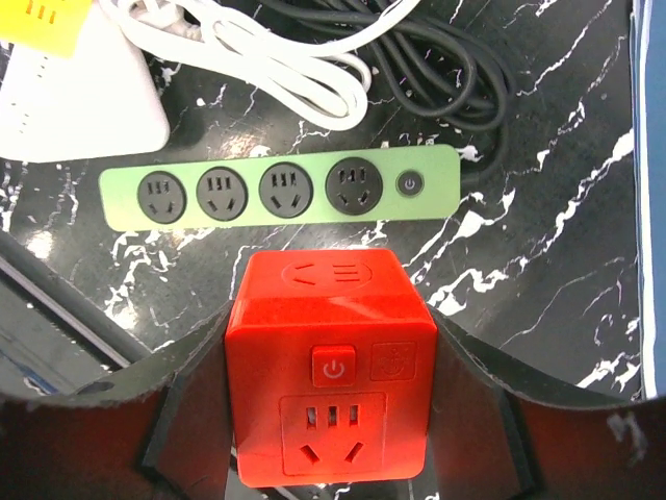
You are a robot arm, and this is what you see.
Looking through the camera, pixel column 346, row 231 is about 0.298 metres away.
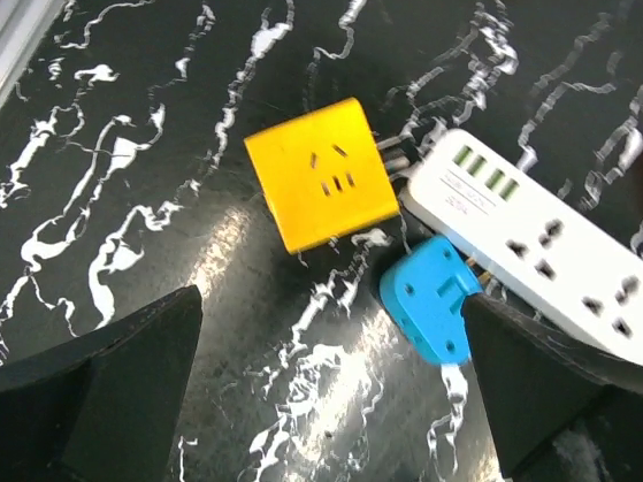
Looking through the camera, pixel column 530, row 189 is about 0.238 metres away.
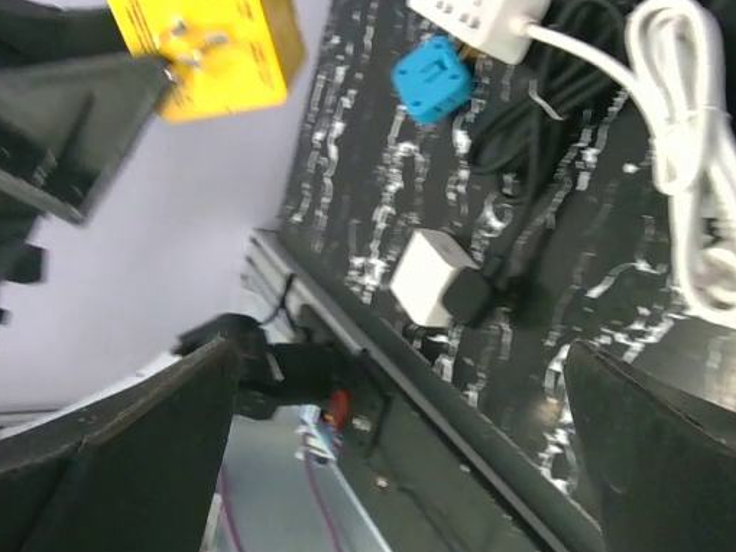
Looking through the camera, pixel column 101, row 463 is about 0.085 metres away.
